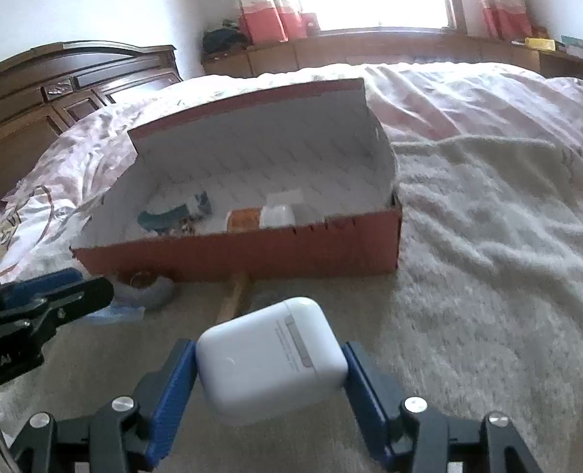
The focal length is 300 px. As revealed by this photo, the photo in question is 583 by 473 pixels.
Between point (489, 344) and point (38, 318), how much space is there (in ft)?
0.763

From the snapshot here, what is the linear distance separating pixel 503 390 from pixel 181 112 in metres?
0.364

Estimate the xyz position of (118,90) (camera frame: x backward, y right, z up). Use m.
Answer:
(-1.212, -0.851, 0.778)

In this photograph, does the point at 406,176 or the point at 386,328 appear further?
the point at 406,176

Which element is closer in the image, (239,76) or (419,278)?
(419,278)

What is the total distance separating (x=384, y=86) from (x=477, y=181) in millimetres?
300

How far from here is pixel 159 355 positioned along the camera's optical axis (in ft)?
0.582

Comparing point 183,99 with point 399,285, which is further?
point 183,99

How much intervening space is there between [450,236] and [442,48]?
2425 millimetres

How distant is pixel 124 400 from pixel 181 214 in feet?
0.751

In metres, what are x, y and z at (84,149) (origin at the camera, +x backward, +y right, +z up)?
(-0.583, -0.498, 0.231)

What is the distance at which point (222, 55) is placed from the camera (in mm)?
2113

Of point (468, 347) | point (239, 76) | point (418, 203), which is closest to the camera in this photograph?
point (468, 347)

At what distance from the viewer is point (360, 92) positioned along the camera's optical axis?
0.257m

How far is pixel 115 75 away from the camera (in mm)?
1237

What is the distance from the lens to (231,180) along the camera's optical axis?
324 mm

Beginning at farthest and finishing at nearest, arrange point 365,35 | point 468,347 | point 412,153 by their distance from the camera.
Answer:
point 365,35 > point 412,153 > point 468,347

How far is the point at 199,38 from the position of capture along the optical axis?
2.088 m

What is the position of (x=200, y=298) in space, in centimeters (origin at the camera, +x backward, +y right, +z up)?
(-20.8, -6.7, -4.5)

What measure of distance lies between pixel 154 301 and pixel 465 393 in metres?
0.215

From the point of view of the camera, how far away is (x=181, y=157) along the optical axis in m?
0.332

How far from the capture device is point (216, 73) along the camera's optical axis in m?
2.210

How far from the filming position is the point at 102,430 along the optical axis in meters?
0.053
